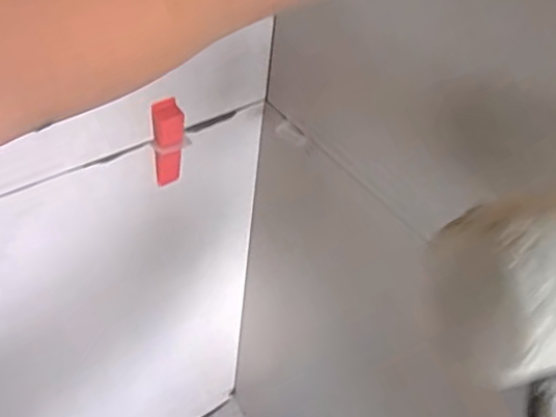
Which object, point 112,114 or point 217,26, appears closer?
point 217,26

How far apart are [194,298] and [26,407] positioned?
0.20 m

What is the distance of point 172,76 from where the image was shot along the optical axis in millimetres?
441

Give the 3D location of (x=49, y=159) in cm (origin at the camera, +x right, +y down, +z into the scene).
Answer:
(-16.5, -3.6, 41.9)

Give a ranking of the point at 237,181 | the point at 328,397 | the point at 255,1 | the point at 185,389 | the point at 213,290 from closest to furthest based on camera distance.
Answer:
1. the point at 255,1
2. the point at 237,181
3. the point at 213,290
4. the point at 185,389
5. the point at 328,397

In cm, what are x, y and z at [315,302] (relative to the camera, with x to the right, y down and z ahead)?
(5.9, 14.6, 90.4)

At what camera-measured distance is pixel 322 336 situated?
2.961ft

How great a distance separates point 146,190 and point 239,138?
0.320 ft

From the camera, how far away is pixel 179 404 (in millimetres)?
814

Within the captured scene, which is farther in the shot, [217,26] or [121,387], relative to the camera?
[121,387]

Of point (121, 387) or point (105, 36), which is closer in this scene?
point (105, 36)

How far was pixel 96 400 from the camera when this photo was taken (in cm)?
64.7

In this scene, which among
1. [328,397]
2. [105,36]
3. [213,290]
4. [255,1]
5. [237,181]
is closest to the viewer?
[105,36]

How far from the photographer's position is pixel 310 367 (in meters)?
0.90

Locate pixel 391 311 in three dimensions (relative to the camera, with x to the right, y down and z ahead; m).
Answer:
(0.171, 0.155, 0.872)

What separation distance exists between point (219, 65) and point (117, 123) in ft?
0.31

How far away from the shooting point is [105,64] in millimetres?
221

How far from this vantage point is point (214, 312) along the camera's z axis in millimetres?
669

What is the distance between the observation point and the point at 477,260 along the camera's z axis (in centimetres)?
21.1

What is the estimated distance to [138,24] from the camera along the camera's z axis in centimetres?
21.9

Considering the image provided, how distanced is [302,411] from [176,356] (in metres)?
0.29

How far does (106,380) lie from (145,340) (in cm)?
6.5

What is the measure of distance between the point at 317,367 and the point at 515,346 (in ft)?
2.41
